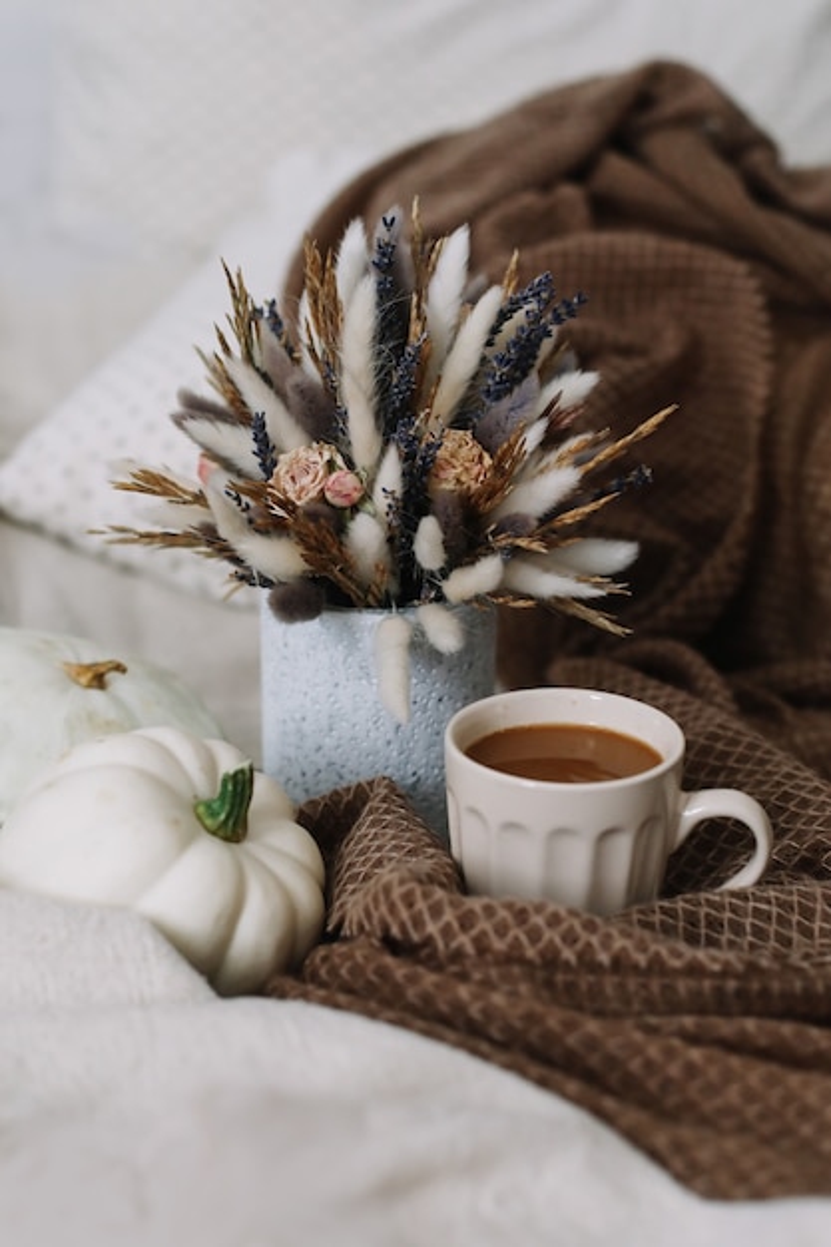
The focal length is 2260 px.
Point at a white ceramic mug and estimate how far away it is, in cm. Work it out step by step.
Location: (580, 819)
Endpoints: (449, 787), (772, 835)
Span in the image = sqrt((772 - 449)^2 + (835 - 787)^2) = 327 px
Physical span ≈ 13.1 cm
Depth = focal length * physical span / span in the image = 2260 * 13.1 / 327 = 90.5 cm
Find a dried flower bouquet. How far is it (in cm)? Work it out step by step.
Location: (397, 445)
Endpoints: (174, 417), (644, 473)
Span in the image = sqrt((644 - 174)^2 + (473 - 417)^2) = 473 px
Physical span ≈ 20.1 cm
Depth = focal length * physical span / span in the image = 2260 * 20.1 / 473 = 96.0 cm
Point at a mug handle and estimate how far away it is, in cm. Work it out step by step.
Location: (730, 811)
Endpoints: (682, 793), (766, 863)
Span in the image = sqrt((766 - 682)^2 + (863 - 793)^2) = 109 px
Physical span ≈ 4.5 cm
Depth = focal length * physical span / span in the image = 2260 * 4.5 / 109 = 93.3 cm
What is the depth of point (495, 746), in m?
0.941
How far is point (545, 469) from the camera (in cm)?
95.7
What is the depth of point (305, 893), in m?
0.915
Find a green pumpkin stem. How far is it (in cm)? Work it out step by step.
Location: (228, 805)
Endpoints: (216, 835), (248, 763)
Span in the image = sqrt((248 - 216)^2 + (835 - 763)^2) = 79 px
Physical span ≈ 3.1 cm
Depth = focal length * physical span / span in the image = 2260 * 3.1 / 79 = 88.7 cm
